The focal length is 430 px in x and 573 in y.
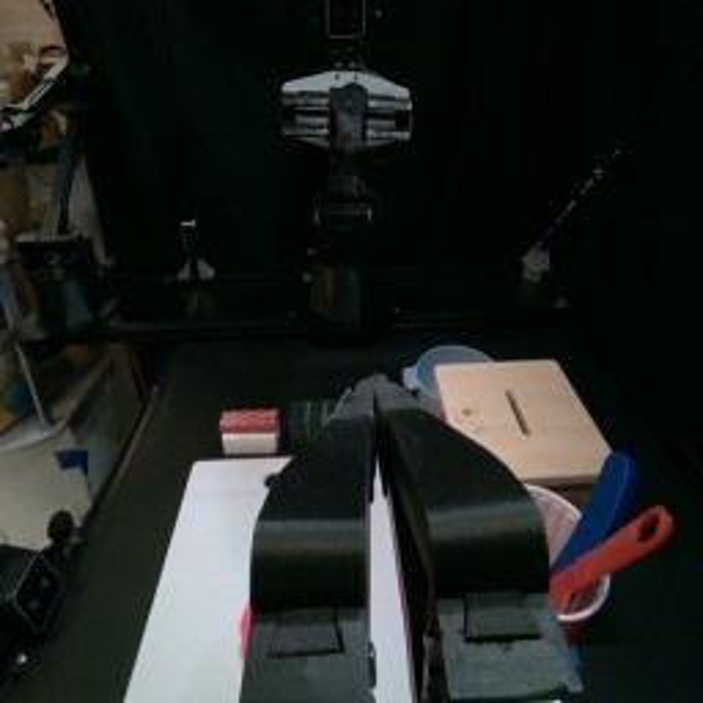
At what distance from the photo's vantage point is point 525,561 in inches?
2.80

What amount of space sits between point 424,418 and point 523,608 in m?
0.041

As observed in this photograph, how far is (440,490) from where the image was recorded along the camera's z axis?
80 millimetres

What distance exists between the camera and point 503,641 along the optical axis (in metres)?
0.067

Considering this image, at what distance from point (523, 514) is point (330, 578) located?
1.32 inches

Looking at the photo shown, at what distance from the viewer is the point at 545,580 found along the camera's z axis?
7.2 cm

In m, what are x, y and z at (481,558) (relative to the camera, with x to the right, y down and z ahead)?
(0.022, 0.026, 0.071)

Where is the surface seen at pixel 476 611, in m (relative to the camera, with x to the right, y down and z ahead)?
(0.021, 0.032, 0.071)

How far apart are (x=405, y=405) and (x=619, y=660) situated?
332 millimetres

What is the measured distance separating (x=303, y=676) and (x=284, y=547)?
1.5cm

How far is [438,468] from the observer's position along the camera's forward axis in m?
0.086

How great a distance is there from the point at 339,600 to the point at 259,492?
0.394m

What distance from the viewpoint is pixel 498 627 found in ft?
0.226

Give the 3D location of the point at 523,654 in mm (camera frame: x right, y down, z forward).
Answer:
(27, 35, 66)

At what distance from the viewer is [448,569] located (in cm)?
7.1

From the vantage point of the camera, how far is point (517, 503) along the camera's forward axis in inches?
2.94

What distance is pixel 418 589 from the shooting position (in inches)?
4.06
